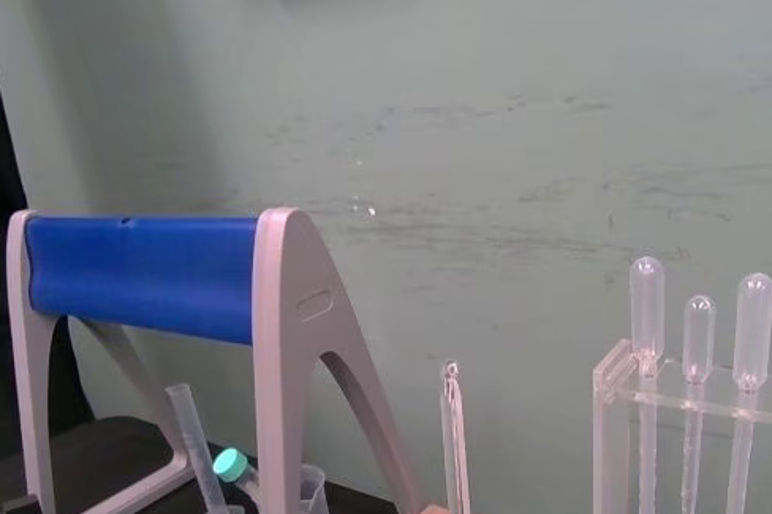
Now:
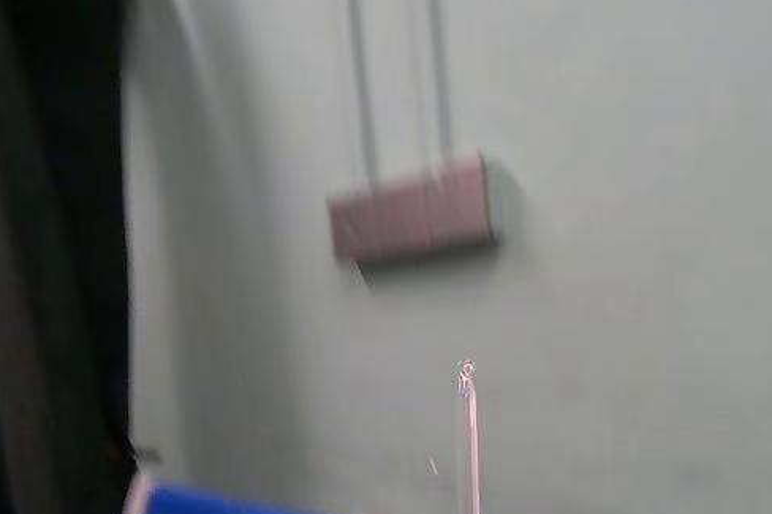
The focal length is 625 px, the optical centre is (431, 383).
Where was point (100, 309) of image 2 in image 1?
out of view
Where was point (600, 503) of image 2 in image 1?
[553, 227]
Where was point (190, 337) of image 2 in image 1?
[70, 87]
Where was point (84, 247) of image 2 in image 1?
out of view
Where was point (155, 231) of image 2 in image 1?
out of view
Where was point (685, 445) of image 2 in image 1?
[649, 147]
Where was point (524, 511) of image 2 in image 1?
[471, 247]
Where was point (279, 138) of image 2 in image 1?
out of view
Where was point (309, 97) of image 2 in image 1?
out of view
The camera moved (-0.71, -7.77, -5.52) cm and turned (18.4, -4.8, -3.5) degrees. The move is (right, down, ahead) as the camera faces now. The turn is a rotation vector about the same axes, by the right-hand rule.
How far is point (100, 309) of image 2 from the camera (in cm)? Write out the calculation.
Same point in image 1: out of view, so can't triangulate
Depth: about 111.2 cm
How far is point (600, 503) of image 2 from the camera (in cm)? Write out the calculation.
Same point in image 1: (553, 227)
Lens distortion: small
Without the rotation = (553, 227) rotated by (-18.4, 4.8, 3.5) degrees = (608, 439)
Parallax in y = 439 - 503 = -64 px
Pixels from centre = 439 - 383 = 56 px
Depth = (focal length * move down - pixels from centre * move ahead) / parallax = (625 * (-7.77) - 56 * (-5.52)) / (-64) = (-4856.25 - (-309.12)) / (-64) = -4547.13 / (-64) = 71.0 cm
